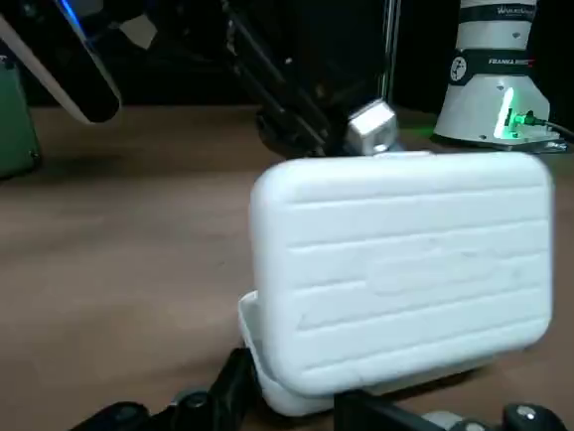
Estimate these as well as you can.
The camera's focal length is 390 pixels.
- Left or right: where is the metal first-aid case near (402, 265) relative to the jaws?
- Right.
